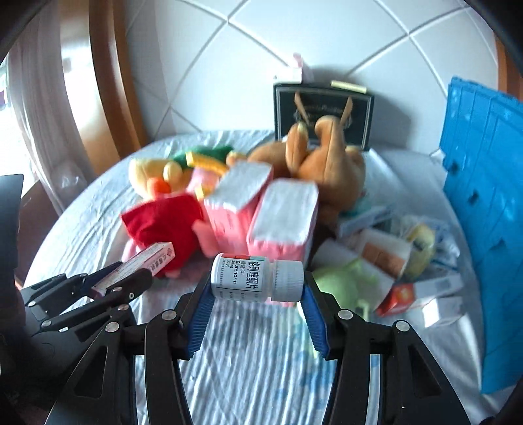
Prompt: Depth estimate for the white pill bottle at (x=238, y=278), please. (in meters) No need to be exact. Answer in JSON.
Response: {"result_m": 0.10}

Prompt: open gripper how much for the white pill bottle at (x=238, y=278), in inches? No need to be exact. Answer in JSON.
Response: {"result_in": 1}

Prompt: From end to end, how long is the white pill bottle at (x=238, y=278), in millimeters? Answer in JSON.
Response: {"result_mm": 50}

